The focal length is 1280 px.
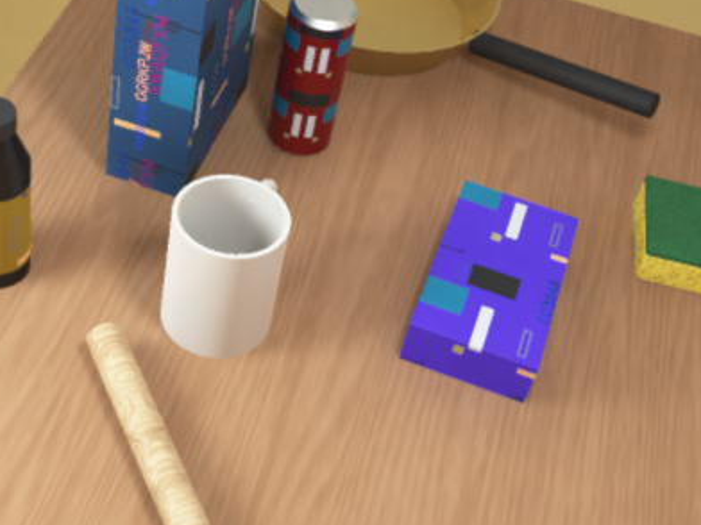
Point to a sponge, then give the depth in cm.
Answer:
(678,234), 100.1 cm

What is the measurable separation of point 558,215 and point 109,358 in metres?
0.364

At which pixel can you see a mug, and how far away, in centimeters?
[215,284], 82.3 centimeters

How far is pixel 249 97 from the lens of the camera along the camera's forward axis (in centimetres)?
107.6

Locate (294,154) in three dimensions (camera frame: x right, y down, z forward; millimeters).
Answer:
(-45, -87, 1028)

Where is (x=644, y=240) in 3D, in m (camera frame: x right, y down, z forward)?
(0.229, -0.017, 1.002)

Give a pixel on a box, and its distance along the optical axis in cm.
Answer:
(188,11), 85.5 cm

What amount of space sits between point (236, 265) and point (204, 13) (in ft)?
0.579

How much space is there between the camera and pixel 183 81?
2.942 feet

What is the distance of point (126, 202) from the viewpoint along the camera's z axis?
963 mm

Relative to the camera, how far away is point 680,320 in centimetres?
98.3

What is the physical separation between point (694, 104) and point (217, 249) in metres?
0.515

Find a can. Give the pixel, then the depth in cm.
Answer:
[312, 70], 96.7 cm

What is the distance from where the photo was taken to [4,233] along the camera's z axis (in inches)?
33.26

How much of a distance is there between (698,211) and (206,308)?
0.421 meters

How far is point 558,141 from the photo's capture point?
3.637 ft

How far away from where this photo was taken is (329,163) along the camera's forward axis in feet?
3.398

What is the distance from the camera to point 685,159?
1123 mm
